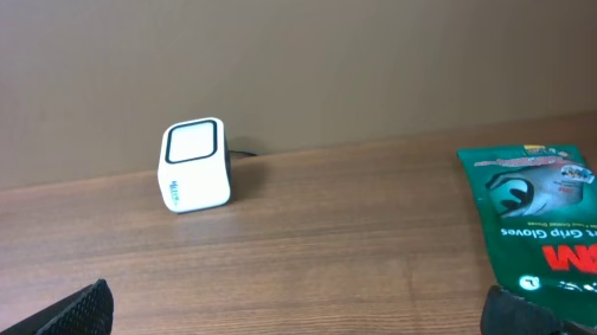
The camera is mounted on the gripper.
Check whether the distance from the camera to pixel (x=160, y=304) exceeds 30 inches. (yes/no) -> no
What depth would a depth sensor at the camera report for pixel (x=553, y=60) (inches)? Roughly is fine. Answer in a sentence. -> Relative to the camera, pixel (x=553, y=60) sits at a depth of 22 inches.
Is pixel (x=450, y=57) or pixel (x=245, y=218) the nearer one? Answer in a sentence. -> In the depth comparison of pixel (x=450, y=57) and pixel (x=245, y=218), the closer one is pixel (x=245, y=218).
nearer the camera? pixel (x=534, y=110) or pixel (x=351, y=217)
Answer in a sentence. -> Comparing how far pixel (x=534, y=110) and pixel (x=351, y=217) are from the camera, the nearer is pixel (x=351, y=217).
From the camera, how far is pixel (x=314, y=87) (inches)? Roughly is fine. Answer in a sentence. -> Pixel (x=314, y=87) lies at roughly 23 inches from the camera.
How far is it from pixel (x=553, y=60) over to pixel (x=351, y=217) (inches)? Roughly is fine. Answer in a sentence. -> The distance separating pixel (x=553, y=60) and pixel (x=351, y=217) is roughly 16 inches.
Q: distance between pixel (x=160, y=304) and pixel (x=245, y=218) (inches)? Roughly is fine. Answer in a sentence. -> The straight-line distance between pixel (x=160, y=304) and pixel (x=245, y=218) is 6 inches.
